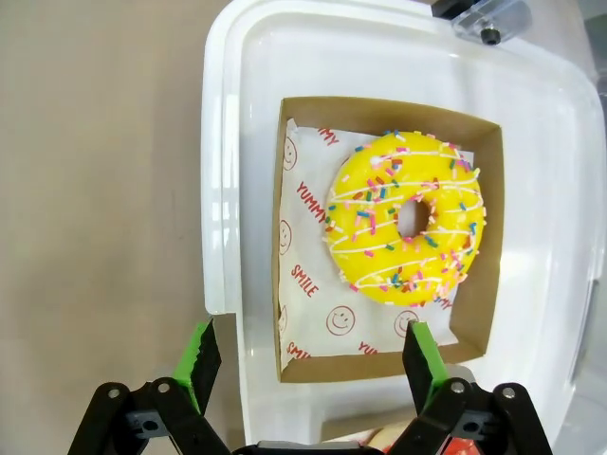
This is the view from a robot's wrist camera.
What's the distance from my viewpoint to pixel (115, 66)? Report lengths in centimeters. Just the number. 16.7
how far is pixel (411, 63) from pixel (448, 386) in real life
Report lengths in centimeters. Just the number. 17.7
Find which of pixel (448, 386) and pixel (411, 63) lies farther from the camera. pixel (411, 63)
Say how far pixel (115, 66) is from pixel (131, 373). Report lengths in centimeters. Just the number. 19.2
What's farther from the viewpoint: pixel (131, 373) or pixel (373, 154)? pixel (131, 373)
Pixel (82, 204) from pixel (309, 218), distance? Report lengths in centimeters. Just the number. 13.6
